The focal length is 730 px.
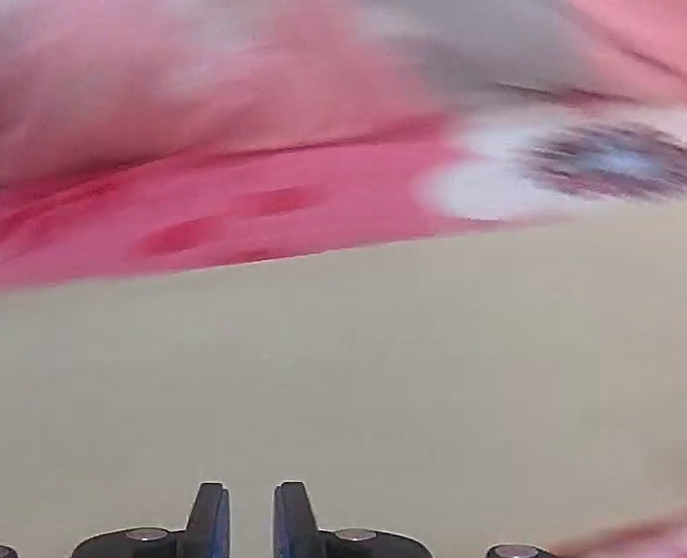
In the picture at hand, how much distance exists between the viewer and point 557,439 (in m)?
0.23

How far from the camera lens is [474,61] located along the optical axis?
50.9cm

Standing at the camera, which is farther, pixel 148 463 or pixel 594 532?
pixel 148 463

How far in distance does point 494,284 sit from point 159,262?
205 mm

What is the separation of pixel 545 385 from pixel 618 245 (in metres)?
0.12

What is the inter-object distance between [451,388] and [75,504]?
0.463 feet

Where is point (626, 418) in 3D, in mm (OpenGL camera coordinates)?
(98, -46, -237)

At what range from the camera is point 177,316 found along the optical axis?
1.126ft

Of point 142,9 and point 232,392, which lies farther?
point 142,9

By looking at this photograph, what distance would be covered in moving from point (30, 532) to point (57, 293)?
0.19m

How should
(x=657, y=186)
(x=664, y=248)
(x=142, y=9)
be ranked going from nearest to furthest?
1. (x=664, y=248)
2. (x=657, y=186)
3. (x=142, y=9)

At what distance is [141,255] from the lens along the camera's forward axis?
446 mm

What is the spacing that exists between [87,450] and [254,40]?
0.35 meters

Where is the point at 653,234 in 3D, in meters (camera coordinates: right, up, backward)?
(0.160, 0.025, -0.357)

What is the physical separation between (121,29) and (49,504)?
1.244ft

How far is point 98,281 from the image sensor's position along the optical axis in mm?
390

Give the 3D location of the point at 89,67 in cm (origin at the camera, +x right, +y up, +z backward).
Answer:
(-18.4, 15.9, -50.7)

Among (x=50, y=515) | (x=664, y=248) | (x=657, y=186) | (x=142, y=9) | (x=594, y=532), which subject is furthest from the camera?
(x=142, y=9)

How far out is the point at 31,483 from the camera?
9.84 inches

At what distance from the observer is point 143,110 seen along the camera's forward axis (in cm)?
52.8

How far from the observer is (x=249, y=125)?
0.54m

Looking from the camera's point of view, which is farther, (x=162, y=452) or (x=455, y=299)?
(x=455, y=299)

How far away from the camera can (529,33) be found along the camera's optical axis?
49.3 centimetres
